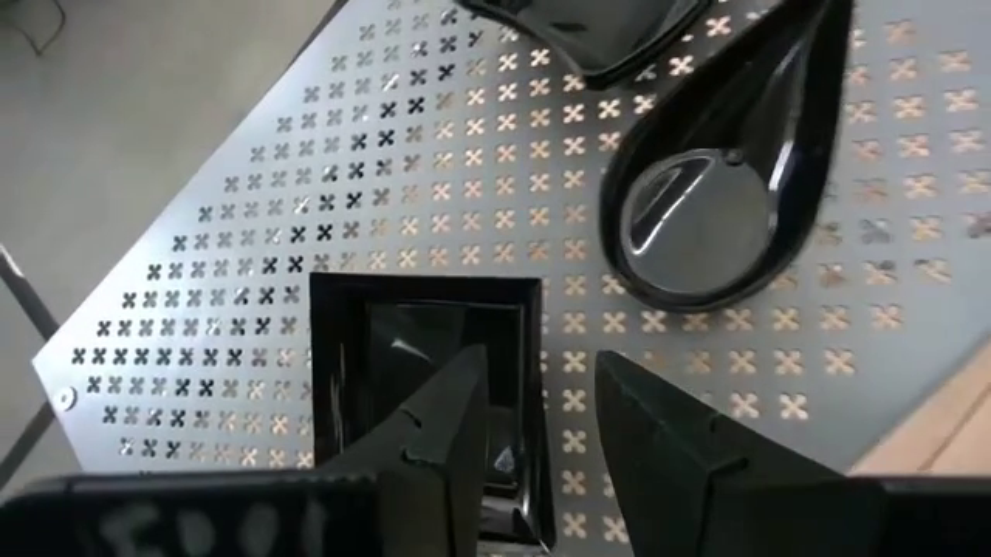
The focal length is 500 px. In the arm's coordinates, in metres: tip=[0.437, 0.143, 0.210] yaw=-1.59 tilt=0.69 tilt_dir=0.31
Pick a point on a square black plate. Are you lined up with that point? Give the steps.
Square black plate: at (401, 348)
Spot straight below the gripper: (579, 394)
Error right in the picture ≈ -0.046 m
Error up in the picture ≈ 0.011 m
Picture right, in the arm's axes = (cos(yaw), sin(yaw)) = (cos(-1.59), sin(-1.59)) = (-0.019, -1.000)
Picture up, in the arm's axes = (-sin(yaw), cos(yaw)) = (1.000, -0.019)
Move = error right · picture right + error up · picture up = -0.046 · (-0.019, -1.000) + 0.011 · (1.000, -0.019) = (0.012, 0.046) m
Goal = tip + move = (0.437, 0.143) + (0.012, 0.046) = (0.449, 0.189) m
Distance to move = √(0.012² + 0.046²) = 0.048 m
Lined up (within 0.02 m)? 0.048 ≥ 0.02, so no
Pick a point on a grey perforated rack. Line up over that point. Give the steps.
Grey perforated rack: at (279, 201)
Spot straight below the gripper: (579, 394)
Error right in the picture ≈ -0.129 m
Error up in the picture ≈ 0.087 m
Picture right, in the arm's axes = (cos(yaw), sin(yaw)) = (cos(-1.59), sin(-1.59)) = (-0.019, -1.000)
Picture up, in the arm's axes = (-sin(yaw), cos(yaw)) = (1.000, -0.019)
Move = error right · picture right + error up · picture up = -0.129 · (-0.019, -1.000) + 0.087 · (1.000, -0.019) = (0.089, 0.127) m
Goal = tip + move = (0.437, 0.143) + (0.089, 0.127) = (0.526, 0.270) m
Distance to move = √(0.089² + 0.127²) = 0.155 m
Already lined up (within 0.02 m)? 0.155 ≥ 0.02, so no
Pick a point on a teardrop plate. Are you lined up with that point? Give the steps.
Teardrop plate: at (728, 184)
Spot straight below the gripper: (579, 394)
Error right in the picture ≈ 0.052 m
Error up in the picture ≈ 0.061 m
Picture right, in the arm's axes = (cos(yaw), sin(yaw)) = (cos(-1.59), sin(-1.59)) = (-0.019, -1.000)
Picture up, in the arm's axes = (-sin(yaw), cos(yaw)) = (1.000, -0.019)
Move = error right · picture right + error up · picture up = 0.052 · (-0.019, -1.000) + 0.061 · (1.000, -0.019) = (0.060, -0.053) m
Goal = tip + move = (0.437, 0.143) + (0.060, -0.053) = (0.497, 0.090) m
Distance to move = √(0.060² + (-0.053)²) = 0.080 m
Lined up (within 0.02 m)? 0.080 ≥ 0.02, so no
